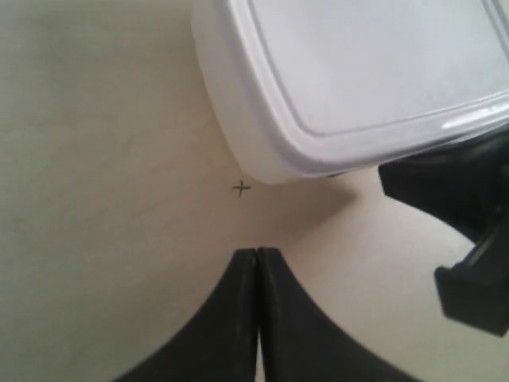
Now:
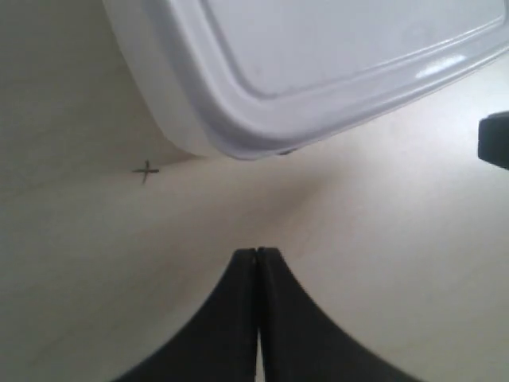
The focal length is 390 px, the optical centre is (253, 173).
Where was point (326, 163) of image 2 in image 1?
[377, 183]
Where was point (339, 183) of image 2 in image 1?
[390, 199]
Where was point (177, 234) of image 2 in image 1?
[264, 236]
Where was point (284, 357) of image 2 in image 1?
on the gripper
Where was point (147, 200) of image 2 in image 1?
[242, 210]
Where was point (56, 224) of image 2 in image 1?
[182, 225]
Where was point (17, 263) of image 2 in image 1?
[158, 252]
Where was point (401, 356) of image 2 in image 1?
[458, 352]
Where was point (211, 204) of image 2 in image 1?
[288, 214]
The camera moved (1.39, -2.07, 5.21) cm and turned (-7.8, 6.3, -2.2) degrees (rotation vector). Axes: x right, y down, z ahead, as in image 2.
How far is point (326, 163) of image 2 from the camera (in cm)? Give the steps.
In image 1: (377, 183)
Lens distortion: small
Corrected for the turn = (377, 183) rotated by (7.8, -6.3, 2.2) degrees = (332, 134)
Disparity in y = 134 − 163 = -29 px
Pixels from centre = 134 − 173 = -39 px
Depth = (focal length × move down − pixels from centre × move ahead) ÷ disparity = (390 × (-2.07) − (-39) × 5.21) ÷ (-29) = (-807.3 − (-203.19)) ÷ (-29) = -604.11 ÷ (-29) = 20.8 cm
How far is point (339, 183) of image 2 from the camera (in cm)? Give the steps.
In image 1: (390, 199)
Lens distortion: small
Corrected for the turn = (390, 199) rotated by (7.8, -6.3, 2.2) degrees = (343, 150)
Disparity in y = 150 − 183 = -33 px
Pixels from centre = 150 − 173 = -23 px
Depth = (focal length × move down − pixels from centre × move ahead) ÷ disparity = (390 × (-2.07) − (-23) × 5.21) ÷ (-33) = (-807.3 − (-119.83)) ÷ (-33) = -687.47 ÷ (-33) = 20.8 cm
